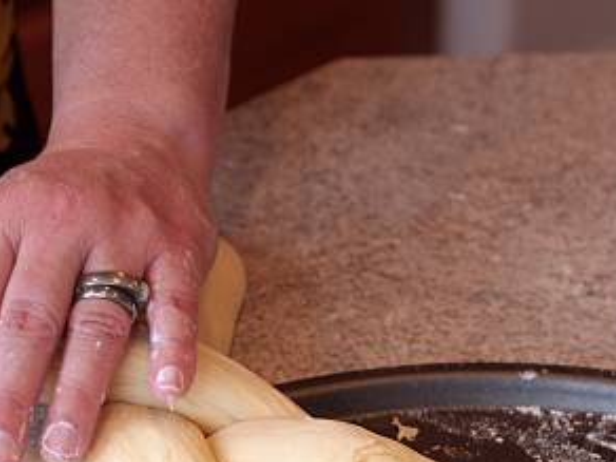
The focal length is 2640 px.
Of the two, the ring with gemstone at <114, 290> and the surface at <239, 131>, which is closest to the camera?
Going with the ring with gemstone at <114, 290>.
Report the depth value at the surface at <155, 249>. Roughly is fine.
Maybe 87cm.
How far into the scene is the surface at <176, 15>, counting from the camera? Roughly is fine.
96cm from the camera.
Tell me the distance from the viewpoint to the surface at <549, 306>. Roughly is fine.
Estimated at 101cm.
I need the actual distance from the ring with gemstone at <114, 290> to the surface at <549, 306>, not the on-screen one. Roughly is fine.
23cm or so.
